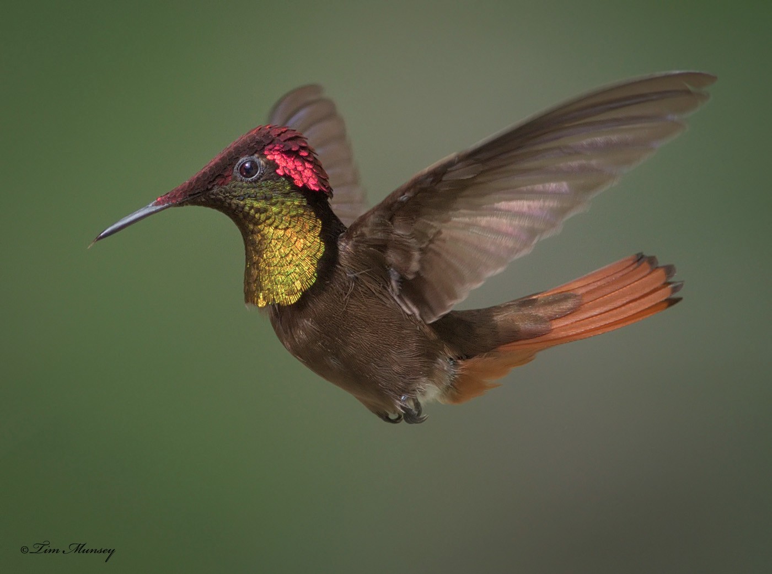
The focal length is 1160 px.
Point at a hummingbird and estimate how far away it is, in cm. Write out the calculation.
Position in the image: (432, 242)
Edge pixels: (98, 237), (706, 98)
Size in pixels = √((706 − 98)² + (237 − 98)²) = 624 px
True size ≈ 8.3 cm
Depth = focal length × true size ÷ size in pixels = 1160 × 8.3 ÷ 624 = 15.4 cm
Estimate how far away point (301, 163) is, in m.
0.15
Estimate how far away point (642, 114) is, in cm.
13.7
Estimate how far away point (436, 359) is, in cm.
16.5
